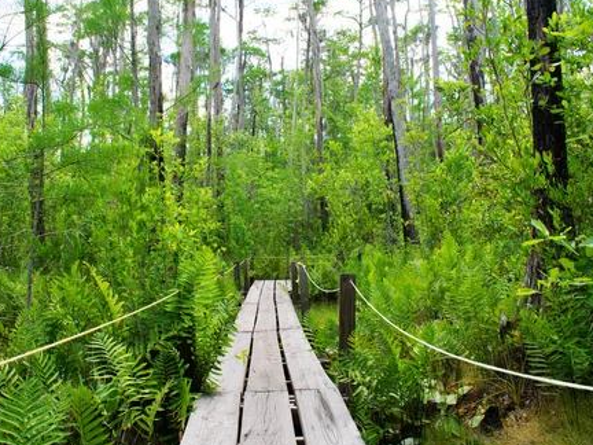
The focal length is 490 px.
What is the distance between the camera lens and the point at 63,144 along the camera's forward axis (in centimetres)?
476

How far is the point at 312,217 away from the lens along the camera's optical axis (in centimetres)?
2081

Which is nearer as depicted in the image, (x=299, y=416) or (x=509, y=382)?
(x=299, y=416)

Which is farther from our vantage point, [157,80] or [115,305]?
[157,80]

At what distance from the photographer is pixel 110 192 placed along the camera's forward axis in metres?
4.17

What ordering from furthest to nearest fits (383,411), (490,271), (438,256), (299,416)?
(438,256), (490,271), (383,411), (299,416)

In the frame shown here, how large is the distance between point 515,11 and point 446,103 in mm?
1038

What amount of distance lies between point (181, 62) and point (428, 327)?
29.8ft

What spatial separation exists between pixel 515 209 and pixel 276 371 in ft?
7.63

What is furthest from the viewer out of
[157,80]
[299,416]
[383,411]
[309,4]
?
[309,4]

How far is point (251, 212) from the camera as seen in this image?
54.2 ft

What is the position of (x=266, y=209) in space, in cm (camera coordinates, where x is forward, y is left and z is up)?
(1735, 107, 47)

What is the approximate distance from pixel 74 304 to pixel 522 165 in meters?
3.28

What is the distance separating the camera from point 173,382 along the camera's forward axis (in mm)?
3049

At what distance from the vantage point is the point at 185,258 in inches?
172

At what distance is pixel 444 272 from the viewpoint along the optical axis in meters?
6.27

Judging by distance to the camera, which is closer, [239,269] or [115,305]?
[115,305]

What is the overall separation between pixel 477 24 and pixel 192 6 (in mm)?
9458

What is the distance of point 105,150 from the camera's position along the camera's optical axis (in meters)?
4.79

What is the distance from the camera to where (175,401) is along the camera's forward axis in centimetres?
313

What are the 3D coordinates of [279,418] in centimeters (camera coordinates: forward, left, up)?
(304, 11, -121)

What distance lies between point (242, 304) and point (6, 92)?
12926 millimetres

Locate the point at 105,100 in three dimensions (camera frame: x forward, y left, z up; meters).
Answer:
(5.88, 2.39, 1.51)
